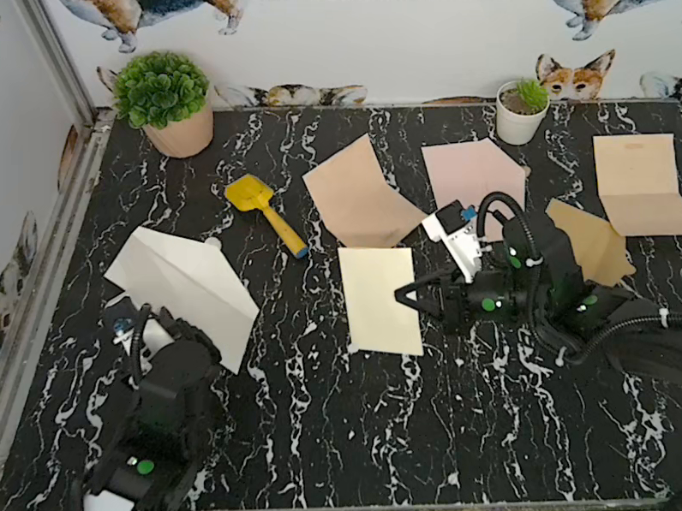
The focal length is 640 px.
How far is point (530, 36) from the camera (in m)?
1.17
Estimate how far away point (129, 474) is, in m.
0.61
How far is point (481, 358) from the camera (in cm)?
92.2
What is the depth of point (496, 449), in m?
0.84
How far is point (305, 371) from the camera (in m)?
0.91
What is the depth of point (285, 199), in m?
1.11
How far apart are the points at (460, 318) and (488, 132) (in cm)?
54.9
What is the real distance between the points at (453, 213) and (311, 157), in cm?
46.9
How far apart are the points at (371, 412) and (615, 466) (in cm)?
32.4
